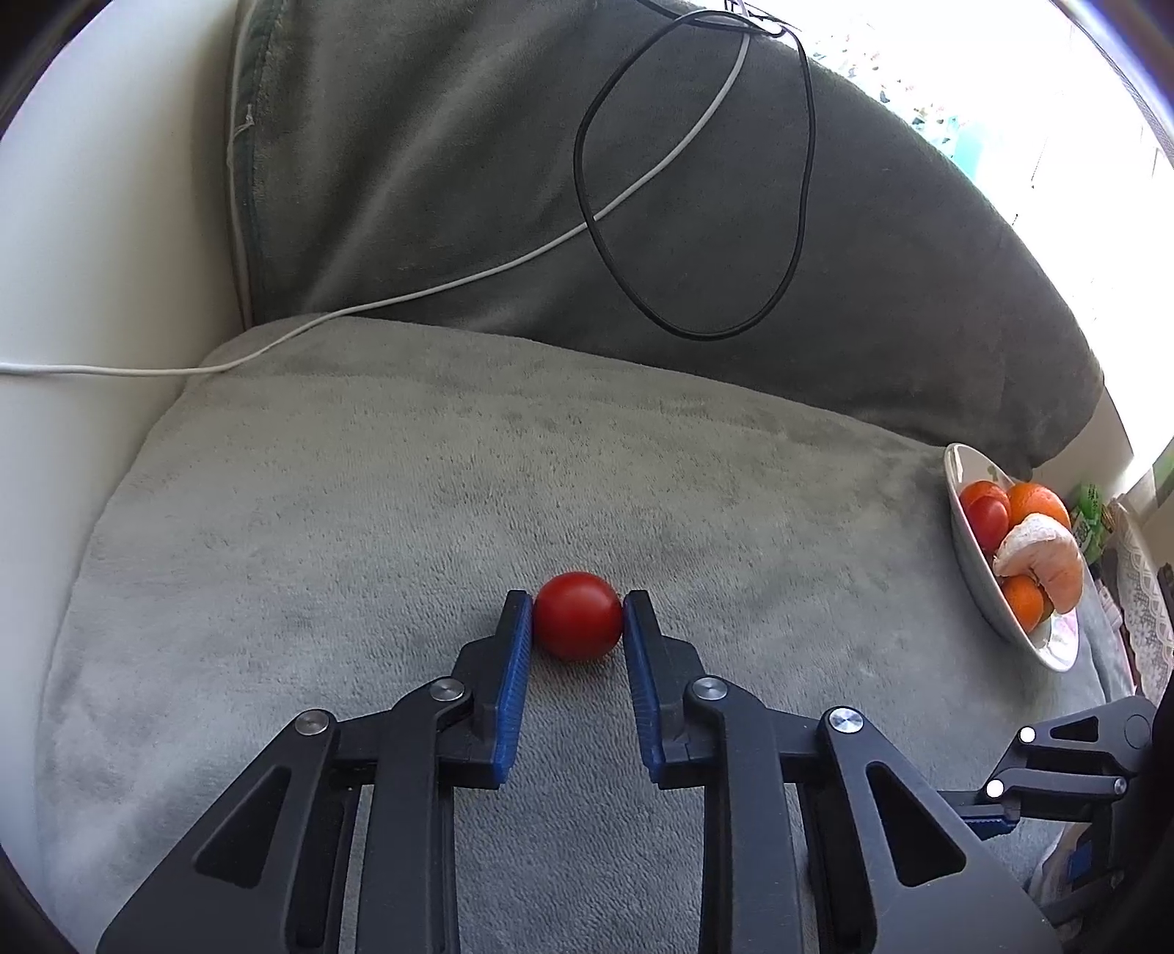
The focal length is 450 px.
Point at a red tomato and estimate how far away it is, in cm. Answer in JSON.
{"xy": [577, 615], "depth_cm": 11.4}
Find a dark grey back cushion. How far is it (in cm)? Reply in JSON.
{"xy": [513, 169], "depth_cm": 16.4}
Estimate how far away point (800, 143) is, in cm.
15.0
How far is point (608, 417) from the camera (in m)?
0.193
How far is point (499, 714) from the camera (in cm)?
7.4
